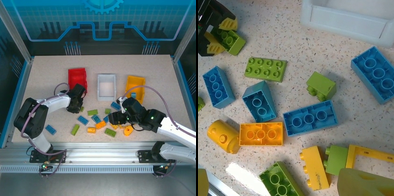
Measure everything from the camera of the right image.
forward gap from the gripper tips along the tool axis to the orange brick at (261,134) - 15 centimeters
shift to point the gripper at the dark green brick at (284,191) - right: 2 centimeters, down: 12 centimeters
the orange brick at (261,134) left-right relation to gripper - left
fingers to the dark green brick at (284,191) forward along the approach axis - 9 centimeters
